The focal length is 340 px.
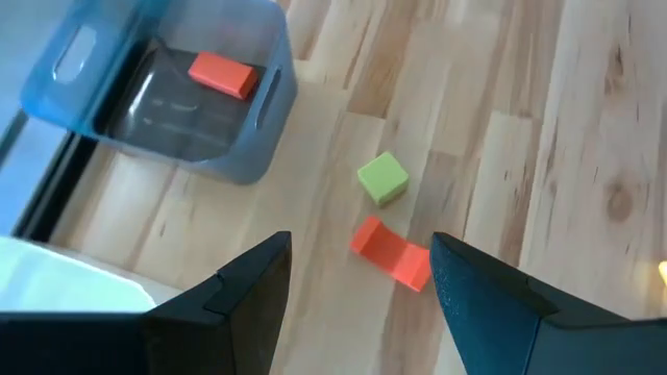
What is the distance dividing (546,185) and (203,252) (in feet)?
0.973

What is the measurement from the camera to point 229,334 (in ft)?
0.186

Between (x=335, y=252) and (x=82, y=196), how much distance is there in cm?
25.5

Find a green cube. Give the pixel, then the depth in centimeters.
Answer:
[383,178], 26.6 centimeters

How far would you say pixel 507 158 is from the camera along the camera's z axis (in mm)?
286

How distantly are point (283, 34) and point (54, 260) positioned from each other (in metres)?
0.287

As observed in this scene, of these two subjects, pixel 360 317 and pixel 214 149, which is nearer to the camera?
pixel 360 317

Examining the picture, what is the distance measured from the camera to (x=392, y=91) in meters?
0.317

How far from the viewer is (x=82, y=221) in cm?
31.9

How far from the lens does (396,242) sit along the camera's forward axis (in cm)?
26.5

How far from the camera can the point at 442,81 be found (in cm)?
31.3

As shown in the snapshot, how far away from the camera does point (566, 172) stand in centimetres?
27.6

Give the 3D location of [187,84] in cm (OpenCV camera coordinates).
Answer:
(-15.4, -10.9, 34.7)

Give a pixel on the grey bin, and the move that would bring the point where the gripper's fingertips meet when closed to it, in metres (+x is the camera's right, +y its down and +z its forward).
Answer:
[261,146], offset (-0.071, -0.055, 0.164)

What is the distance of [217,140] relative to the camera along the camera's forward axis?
1.069 ft

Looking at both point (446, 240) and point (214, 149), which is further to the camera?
point (214, 149)

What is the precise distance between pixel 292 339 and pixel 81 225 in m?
0.229

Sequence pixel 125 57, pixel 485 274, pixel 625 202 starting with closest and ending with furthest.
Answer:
pixel 485 274, pixel 625 202, pixel 125 57

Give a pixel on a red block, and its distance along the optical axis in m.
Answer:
(391, 253), 0.263 m

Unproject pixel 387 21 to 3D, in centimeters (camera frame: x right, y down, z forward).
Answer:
(5.2, -17.1, 33.9)
